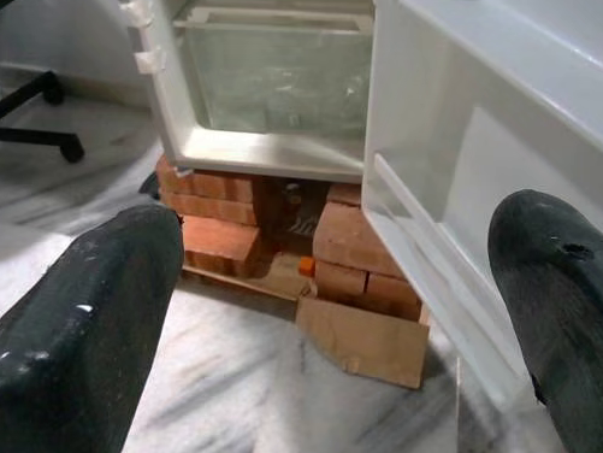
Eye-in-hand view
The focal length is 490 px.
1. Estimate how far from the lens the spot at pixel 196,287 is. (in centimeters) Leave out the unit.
97.9
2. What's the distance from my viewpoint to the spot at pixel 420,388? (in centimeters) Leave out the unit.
83.2
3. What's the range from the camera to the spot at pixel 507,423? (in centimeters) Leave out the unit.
78.6
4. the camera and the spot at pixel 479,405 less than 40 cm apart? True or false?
false
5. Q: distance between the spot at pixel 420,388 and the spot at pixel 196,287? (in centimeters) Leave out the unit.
46.0
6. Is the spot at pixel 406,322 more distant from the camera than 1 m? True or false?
false
